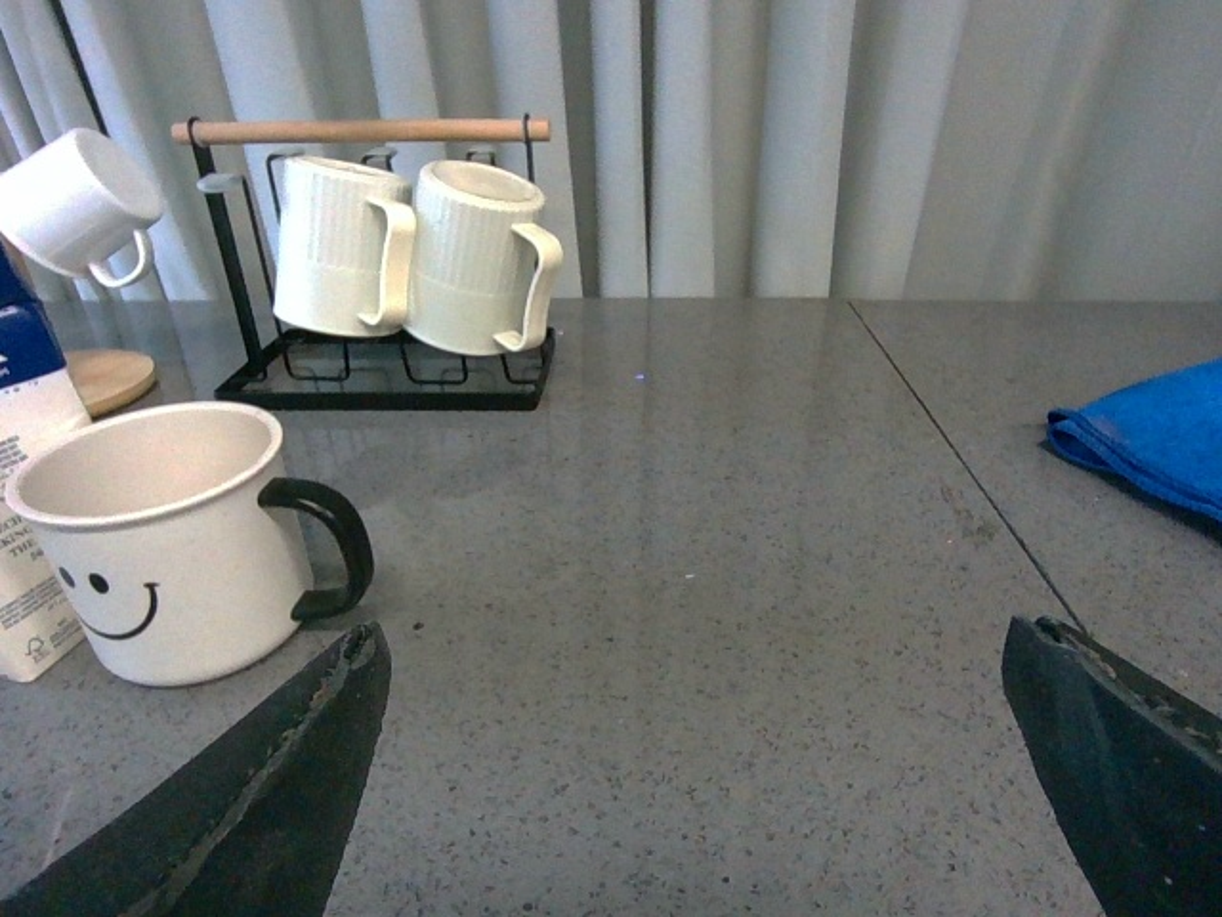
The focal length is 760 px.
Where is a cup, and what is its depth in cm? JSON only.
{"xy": [159, 543], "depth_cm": 26.7}
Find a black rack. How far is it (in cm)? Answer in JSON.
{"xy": [380, 362], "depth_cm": 60.4}
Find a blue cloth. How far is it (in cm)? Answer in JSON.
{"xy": [1148, 438], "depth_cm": 43.7}
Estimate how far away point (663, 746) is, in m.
0.281
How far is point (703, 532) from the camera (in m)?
0.400
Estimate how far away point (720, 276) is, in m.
0.761
